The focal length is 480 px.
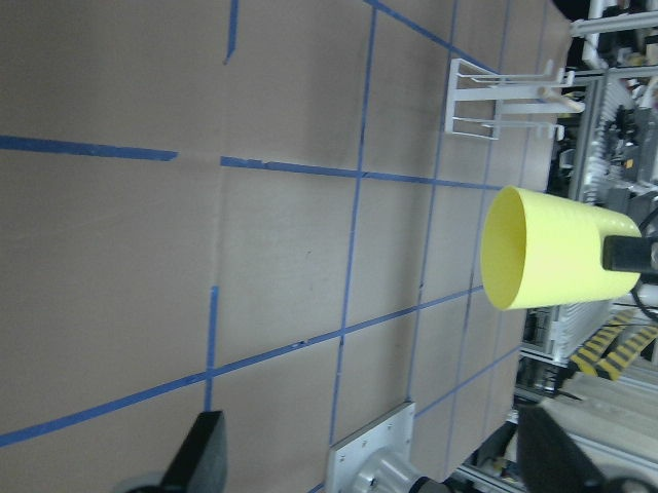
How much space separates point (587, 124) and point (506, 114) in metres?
0.926

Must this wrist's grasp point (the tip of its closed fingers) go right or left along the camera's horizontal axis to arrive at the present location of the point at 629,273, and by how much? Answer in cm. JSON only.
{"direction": "right", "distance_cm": 20.0}

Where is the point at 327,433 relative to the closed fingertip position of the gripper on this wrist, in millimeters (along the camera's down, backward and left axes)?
(234, -588, 19)

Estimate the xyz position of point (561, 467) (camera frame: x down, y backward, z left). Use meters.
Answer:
(0.054, -0.116, -0.056)

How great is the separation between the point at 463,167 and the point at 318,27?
493 mm

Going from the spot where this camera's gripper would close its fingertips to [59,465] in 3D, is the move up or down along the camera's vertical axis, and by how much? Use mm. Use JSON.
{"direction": "down", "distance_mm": 137}

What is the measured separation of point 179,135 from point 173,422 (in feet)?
1.000

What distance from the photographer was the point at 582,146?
1.822 metres

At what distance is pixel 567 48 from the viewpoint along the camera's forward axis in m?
1.385

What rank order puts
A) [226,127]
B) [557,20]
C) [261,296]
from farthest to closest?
[557,20]
[261,296]
[226,127]

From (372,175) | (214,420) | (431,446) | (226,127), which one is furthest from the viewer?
(431,446)

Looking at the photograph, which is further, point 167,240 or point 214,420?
point 167,240

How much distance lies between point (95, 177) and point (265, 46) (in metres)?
0.244

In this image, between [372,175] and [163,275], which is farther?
[372,175]

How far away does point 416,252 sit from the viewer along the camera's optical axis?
88.3 centimetres

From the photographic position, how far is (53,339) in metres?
0.406

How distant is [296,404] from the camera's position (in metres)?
0.677

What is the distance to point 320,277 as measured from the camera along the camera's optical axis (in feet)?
2.214

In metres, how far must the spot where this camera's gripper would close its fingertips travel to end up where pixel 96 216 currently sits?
0.349

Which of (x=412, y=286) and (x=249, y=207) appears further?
(x=412, y=286)

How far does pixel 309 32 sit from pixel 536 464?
56.5cm

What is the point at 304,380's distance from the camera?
2.240 ft

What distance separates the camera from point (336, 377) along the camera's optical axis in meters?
0.744

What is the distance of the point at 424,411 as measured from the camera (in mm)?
1010

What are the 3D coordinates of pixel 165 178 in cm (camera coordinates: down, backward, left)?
(-6.8, -46.4, 16.2)

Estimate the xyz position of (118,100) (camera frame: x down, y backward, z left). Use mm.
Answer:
(-130, -418, 187)

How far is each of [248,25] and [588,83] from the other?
1.756 meters
